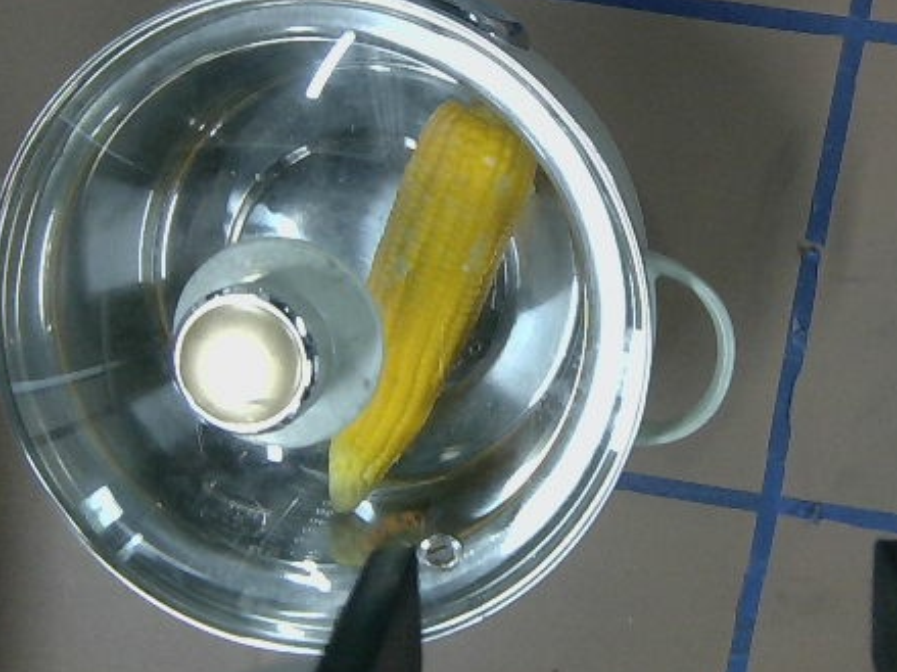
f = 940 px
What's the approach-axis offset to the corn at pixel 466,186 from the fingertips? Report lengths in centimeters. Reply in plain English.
The approach-axis offset between the TCP and the corn at pixel 466,186 is 21.7 centimeters.
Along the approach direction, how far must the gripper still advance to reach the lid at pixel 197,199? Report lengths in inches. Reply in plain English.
Ignoring sideways offset, the lid at pixel 197,199 is ahead of the fingertips along the approach axis by 10.5 inches.
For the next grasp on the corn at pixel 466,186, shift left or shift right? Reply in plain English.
Compared with the jaws, the corn at pixel 466,186 is off to the left.
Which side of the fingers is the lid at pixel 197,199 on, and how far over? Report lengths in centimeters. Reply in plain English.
The horizontal offset in the image from the tool tip to the lid at pixel 197,199 is 18.0 centimeters to the left.
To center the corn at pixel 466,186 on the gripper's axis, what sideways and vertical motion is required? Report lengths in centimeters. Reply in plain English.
In the gripper's frame, pointing the fingers straight at the corn at pixel 466,186 calls for a shift of 5.4 centimeters to the left and 5.9 centimeters up.
